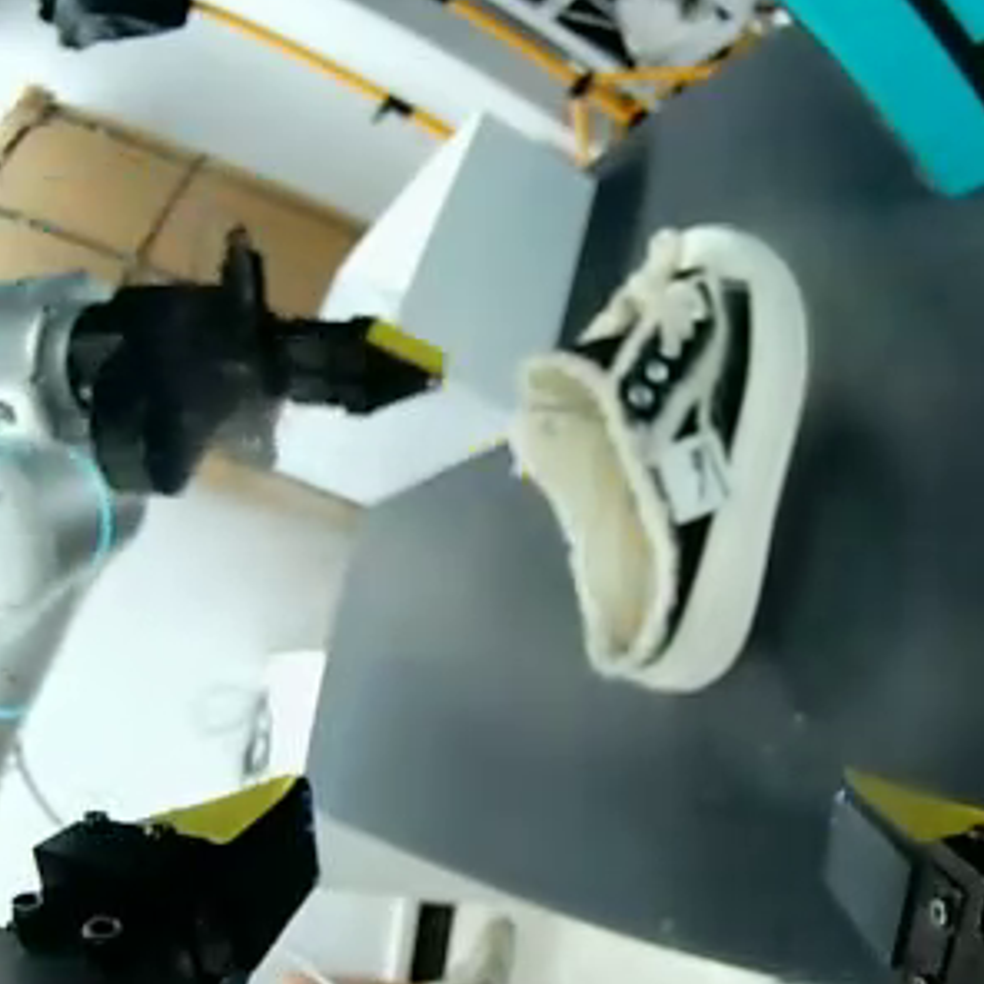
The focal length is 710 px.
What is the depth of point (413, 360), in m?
0.306
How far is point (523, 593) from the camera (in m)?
0.494
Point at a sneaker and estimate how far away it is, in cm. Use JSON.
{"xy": [653, 433], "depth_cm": 31.0}
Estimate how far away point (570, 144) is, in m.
2.186
